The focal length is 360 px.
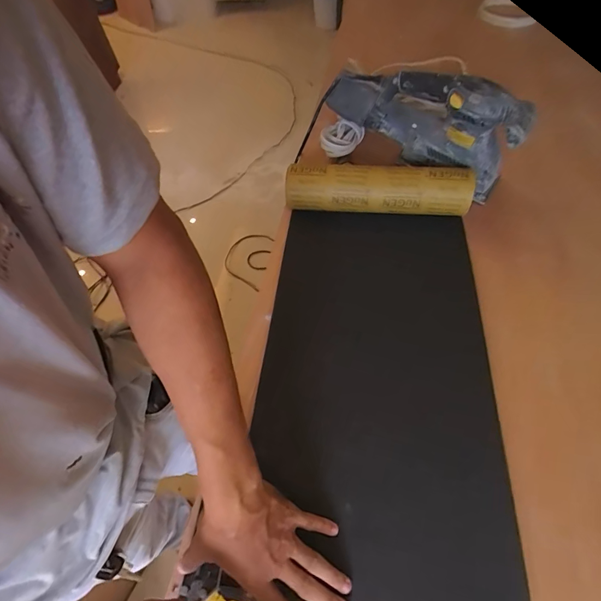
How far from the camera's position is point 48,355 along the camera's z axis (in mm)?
229

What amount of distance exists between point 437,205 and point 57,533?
2.127 ft

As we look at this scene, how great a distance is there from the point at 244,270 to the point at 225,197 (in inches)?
21.46

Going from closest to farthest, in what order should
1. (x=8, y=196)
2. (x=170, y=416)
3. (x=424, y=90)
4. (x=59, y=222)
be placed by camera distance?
(x=8, y=196), (x=59, y=222), (x=170, y=416), (x=424, y=90)

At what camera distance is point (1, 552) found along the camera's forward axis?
0.259 metres

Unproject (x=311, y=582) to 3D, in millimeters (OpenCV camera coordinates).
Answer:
(11, 277, 356)

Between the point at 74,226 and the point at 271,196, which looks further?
the point at 271,196

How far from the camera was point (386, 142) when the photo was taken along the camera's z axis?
0.692m

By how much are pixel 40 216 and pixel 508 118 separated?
60.7 centimetres

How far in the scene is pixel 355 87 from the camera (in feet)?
2.081

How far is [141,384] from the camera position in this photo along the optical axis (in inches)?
16.71

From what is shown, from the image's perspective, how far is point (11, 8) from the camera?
0.145 meters

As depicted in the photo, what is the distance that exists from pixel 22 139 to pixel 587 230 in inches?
26.39

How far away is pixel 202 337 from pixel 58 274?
0.352 ft

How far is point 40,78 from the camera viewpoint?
162 millimetres

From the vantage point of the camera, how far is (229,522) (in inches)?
12.40

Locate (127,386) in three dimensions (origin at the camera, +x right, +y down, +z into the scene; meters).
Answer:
(-0.200, 0.099, 0.418)

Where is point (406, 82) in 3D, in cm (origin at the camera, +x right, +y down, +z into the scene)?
(16.6, -34.1, 56.7)

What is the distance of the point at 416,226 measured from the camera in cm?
64.4

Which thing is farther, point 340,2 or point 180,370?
point 340,2

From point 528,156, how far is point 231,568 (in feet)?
2.309

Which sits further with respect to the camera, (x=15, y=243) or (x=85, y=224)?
(x=85, y=224)

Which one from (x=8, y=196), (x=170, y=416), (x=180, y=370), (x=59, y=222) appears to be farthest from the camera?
(x=170, y=416)
